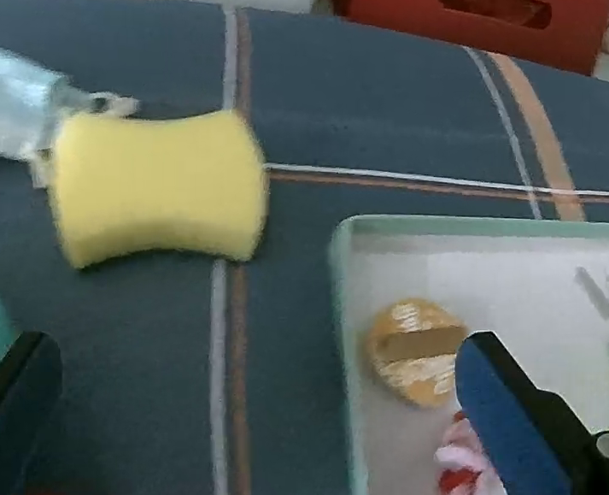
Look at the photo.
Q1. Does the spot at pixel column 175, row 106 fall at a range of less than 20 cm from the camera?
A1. nope

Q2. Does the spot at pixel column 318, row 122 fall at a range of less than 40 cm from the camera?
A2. yep

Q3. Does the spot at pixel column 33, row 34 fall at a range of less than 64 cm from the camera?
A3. yep

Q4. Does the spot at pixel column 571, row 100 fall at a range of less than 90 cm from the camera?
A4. yep

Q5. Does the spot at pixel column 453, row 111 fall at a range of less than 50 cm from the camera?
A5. yep

